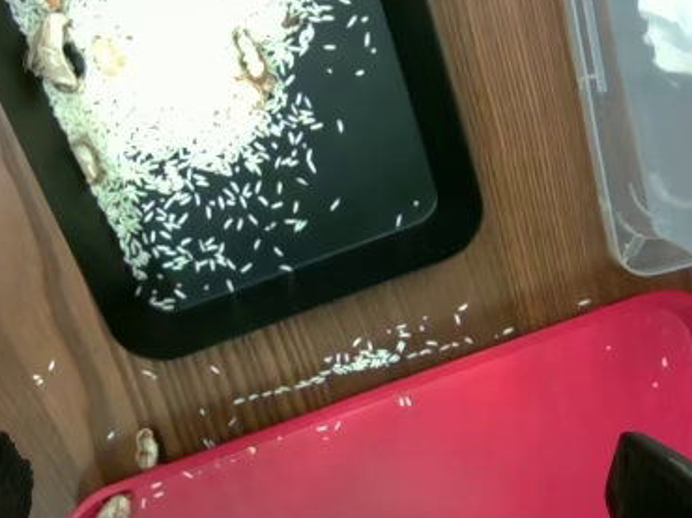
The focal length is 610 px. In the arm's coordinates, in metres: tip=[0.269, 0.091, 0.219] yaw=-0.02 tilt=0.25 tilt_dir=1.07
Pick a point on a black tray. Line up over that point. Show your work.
Black tray: pixel (395, 165)
Going straight down, the gripper lands at: (266, 212)
Offset right in the picture ≈ 0.068 m
Offset up in the picture ≈ 0.024 m
Picture right, in the arm's axes = (cos(yaw), sin(yaw)) = (cos(-0.02), sin(-0.02)) = (1.000, -0.020)
Picture up, in the arm's axes = (-sin(yaw), cos(yaw)) = (0.020, 1.000)
Move = offset right * picture right + offset up * picture up = 0.068 * (1.000, -0.020) + 0.024 * (0.020, 1.000) = (0.068, 0.023) m
Target = tip + move = (0.269, 0.091) + (0.068, 0.023) = (0.337, 0.114) m
Length of the move = sqrt(0.068^2 + 0.023^2) = 0.072 m
Already lined up (within 0.02 m)? 0.072 >= 0.02, so no
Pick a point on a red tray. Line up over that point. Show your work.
Red tray: pixel (427, 483)
Going straight down, the gripper lands at: (266, 212)
Offset right in the picture ≈ 0.095 m
Offset up in the picture ≈ -0.170 m
Picture right, in the arm's axes = (cos(yaw), sin(yaw)) = (cos(-0.02), sin(-0.02)) = (1.000, -0.020)
Picture up, in the arm's axes = (-sin(yaw), cos(yaw)) = (0.020, 1.000)
Move = offset right * picture right + offset up * picture up = 0.095 * (1.000, -0.020) + (-0.170) * (0.020, 1.000) = (0.092, -0.172) m
Target = tip + move = (0.269, 0.091) + (0.092, -0.172) = (0.361, -0.081) m
Length of the move = sqrt(0.092^2 + (-0.172)^2) = 0.195 m
Already lined up (within 0.02 m)? 0.195 >= 0.02, so no
